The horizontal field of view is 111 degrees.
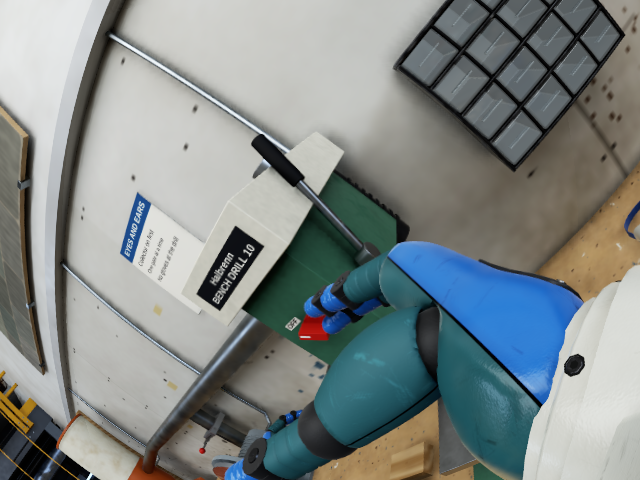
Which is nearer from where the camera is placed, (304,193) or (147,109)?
(304,193)

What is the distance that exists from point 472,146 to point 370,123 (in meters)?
0.244

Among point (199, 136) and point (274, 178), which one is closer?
point (274, 178)

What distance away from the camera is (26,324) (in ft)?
5.320

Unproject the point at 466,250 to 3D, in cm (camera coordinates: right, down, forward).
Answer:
(38.5, 2.8, 80.5)

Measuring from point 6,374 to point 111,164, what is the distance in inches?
206.65

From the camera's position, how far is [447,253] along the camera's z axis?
0.346 ft

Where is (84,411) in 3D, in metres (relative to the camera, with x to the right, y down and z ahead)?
(-2.259, 1.645, 2.283)

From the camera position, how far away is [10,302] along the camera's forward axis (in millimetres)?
1559

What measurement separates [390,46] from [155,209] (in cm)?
81.0

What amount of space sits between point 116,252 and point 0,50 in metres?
1.108

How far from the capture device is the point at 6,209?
1.095 metres

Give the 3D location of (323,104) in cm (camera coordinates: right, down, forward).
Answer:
(0.8, -31.0, 71.1)

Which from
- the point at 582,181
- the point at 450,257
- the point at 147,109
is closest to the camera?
the point at 450,257

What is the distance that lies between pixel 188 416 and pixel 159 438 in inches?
23.36

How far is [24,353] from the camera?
1976 mm

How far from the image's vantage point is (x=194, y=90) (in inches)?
28.51

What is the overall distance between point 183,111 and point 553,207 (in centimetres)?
100.2

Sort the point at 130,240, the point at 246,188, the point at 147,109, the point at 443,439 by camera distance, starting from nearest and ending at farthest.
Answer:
1. the point at 246,188
2. the point at 443,439
3. the point at 147,109
4. the point at 130,240

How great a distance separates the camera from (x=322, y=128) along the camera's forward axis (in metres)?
0.738

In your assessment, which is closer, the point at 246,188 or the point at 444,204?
the point at 246,188

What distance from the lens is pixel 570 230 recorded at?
2.327ft

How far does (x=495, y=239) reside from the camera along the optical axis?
2.536 ft
